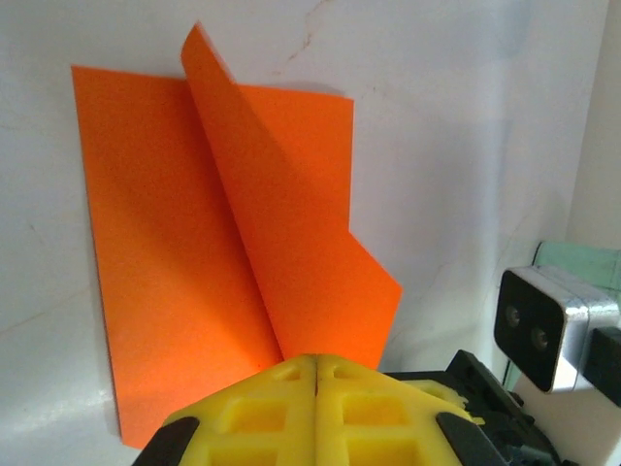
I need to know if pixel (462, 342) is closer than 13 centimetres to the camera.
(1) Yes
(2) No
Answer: 2
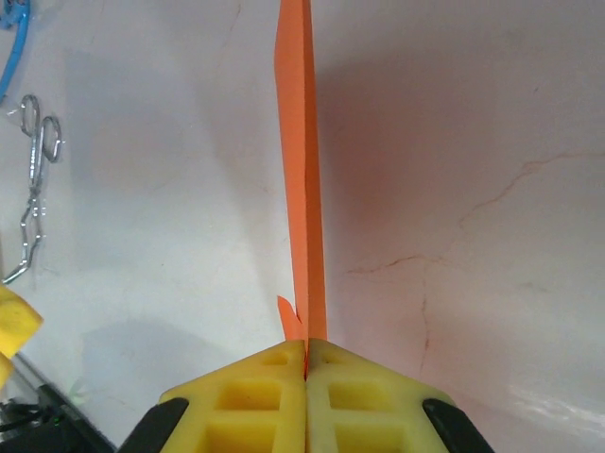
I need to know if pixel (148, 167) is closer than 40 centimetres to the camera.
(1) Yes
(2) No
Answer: 1
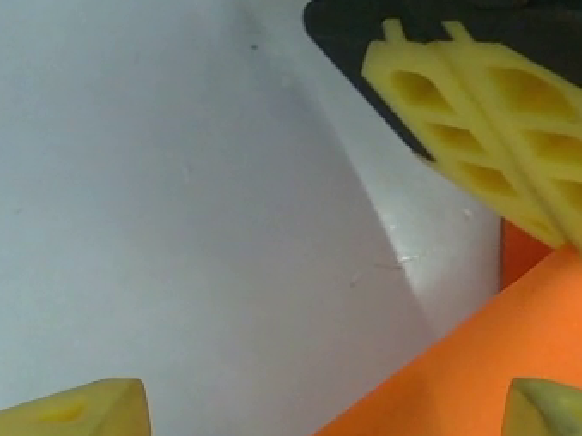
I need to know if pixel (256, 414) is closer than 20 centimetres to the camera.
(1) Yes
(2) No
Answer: 1
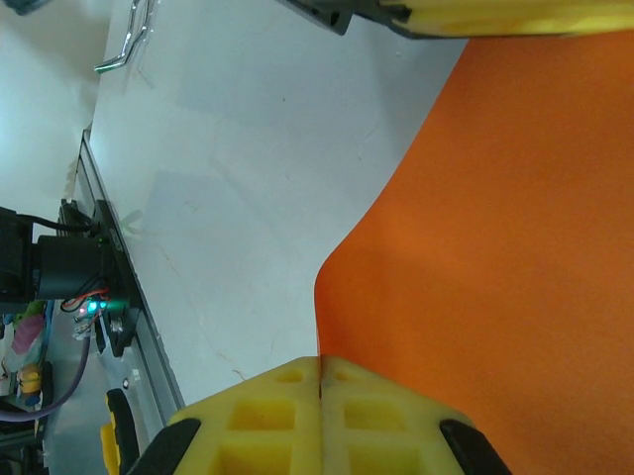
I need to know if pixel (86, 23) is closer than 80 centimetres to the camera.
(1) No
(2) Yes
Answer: 2
